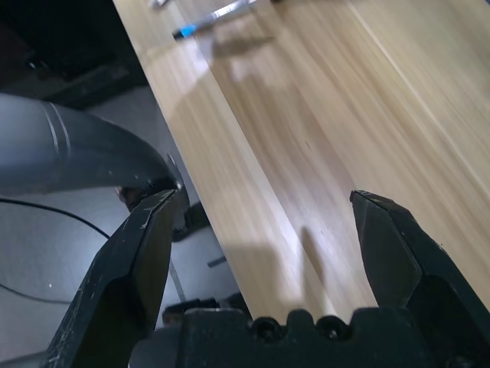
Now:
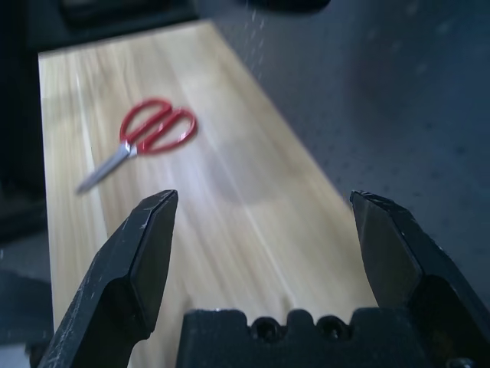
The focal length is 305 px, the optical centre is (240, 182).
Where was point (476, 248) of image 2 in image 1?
out of view
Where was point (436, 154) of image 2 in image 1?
out of view
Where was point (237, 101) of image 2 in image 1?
out of view
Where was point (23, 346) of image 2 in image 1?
[121, 187]
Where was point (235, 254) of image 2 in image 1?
[348, 55]
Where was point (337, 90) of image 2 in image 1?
out of view
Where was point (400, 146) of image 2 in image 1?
out of view
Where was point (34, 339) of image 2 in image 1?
[130, 180]
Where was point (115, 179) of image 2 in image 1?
out of view
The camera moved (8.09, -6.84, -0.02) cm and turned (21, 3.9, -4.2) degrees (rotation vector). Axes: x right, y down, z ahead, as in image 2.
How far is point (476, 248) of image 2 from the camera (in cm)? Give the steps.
In image 1: out of view, so can't triangulate
Estimated depth ≈ 18.6 cm
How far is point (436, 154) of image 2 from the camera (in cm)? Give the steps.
In image 1: out of view, so can't triangulate
Estimated depth ≈ 19.4 cm
